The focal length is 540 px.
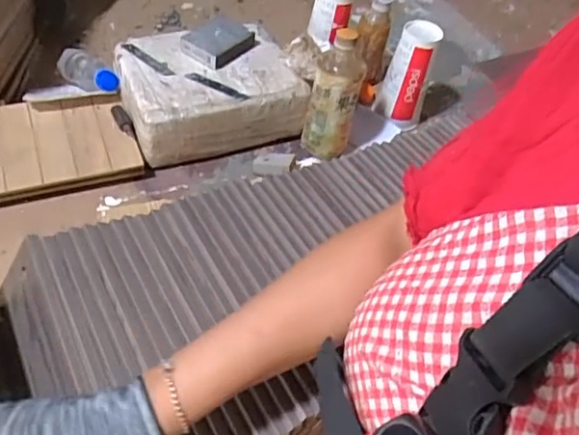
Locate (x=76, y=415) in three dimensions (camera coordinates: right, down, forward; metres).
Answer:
(-0.144, 0.133, 0.369)

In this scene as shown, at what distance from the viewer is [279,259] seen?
0.603 m

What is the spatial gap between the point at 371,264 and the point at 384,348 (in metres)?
0.144

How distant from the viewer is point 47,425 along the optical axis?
1.182ft

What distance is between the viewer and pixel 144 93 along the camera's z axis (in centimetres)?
77.7

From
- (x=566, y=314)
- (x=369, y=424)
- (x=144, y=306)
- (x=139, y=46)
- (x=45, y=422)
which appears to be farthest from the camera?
(x=139, y=46)

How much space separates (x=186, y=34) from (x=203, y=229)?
37.3cm

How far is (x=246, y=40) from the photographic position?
86.4cm

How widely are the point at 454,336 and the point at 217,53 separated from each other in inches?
26.54

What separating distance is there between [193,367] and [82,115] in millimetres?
572

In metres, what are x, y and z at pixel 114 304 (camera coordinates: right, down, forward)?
(-0.173, 0.086, 0.539)

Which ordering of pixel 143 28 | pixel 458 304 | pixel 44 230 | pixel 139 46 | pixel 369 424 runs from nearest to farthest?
1. pixel 458 304
2. pixel 369 424
3. pixel 44 230
4. pixel 139 46
5. pixel 143 28

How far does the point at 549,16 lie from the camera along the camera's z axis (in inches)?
50.87

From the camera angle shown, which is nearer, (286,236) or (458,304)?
(458,304)

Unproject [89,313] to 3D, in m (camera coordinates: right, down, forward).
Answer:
(-0.194, 0.093, 0.529)

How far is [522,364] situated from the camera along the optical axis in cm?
19.4

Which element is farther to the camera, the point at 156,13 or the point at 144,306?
the point at 156,13

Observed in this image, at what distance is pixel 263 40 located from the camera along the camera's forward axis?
905 mm

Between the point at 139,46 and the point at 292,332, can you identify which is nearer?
the point at 292,332

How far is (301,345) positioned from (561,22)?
122.9 centimetres

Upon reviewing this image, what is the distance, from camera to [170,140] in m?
0.791

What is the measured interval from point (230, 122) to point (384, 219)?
0.439 metres

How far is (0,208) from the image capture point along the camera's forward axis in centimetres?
73.2
